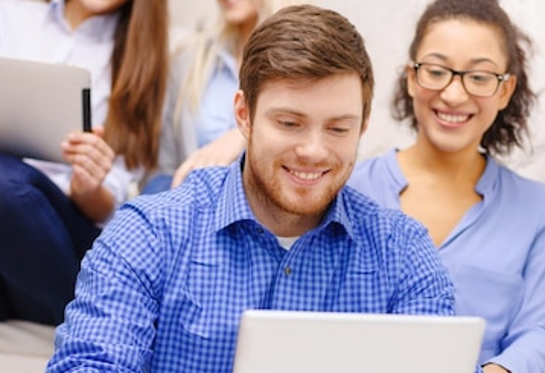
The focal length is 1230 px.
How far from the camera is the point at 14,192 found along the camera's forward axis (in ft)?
6.60

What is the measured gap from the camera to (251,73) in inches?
59.4

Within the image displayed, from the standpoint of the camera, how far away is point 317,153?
1449 millimetres

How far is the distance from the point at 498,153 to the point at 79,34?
0.87m

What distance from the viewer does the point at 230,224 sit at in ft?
4.86

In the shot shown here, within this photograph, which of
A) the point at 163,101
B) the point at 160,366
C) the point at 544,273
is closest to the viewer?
the point at 160,366

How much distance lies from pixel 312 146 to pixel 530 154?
0.79 m

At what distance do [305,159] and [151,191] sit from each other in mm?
818

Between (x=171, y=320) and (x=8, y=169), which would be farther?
(x=8, y=169)

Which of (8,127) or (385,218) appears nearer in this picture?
(385,218)

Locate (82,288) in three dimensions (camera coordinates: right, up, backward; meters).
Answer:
(-0.22, -0.12, -1.41)

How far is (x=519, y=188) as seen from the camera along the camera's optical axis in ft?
6.41

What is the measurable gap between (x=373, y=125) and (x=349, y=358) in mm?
1724

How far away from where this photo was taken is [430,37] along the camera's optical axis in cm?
195

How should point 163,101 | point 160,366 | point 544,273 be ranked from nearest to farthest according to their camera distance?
point 160,366 → point 544,273 → point 163,101

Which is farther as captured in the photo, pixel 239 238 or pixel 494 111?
pixel 494 111

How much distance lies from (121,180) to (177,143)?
0.60 feet

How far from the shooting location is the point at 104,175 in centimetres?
209

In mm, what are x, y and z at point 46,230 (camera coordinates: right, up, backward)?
(-372, -72, -2039)

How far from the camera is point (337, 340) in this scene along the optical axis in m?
1.11

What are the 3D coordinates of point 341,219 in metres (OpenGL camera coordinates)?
(0.08, -0.04, -1.50)

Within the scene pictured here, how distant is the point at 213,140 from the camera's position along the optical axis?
2.30m

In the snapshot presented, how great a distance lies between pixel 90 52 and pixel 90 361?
46.2 inches
